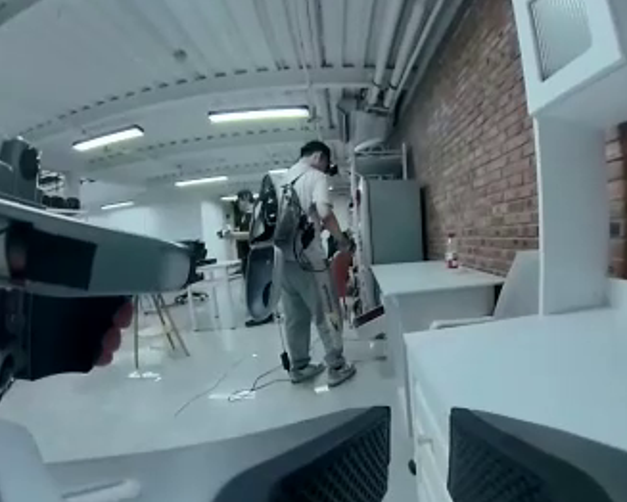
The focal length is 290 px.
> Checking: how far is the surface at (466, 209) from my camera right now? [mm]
roughly 1662 mm
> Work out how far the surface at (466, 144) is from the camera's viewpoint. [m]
roughly 1.597 m
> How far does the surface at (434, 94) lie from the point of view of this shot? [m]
roughly 2.152 m
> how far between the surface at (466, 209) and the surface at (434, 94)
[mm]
roughly 1180 mm
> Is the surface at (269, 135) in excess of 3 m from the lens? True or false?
true
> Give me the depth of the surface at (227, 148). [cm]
roughly 508.9 cm
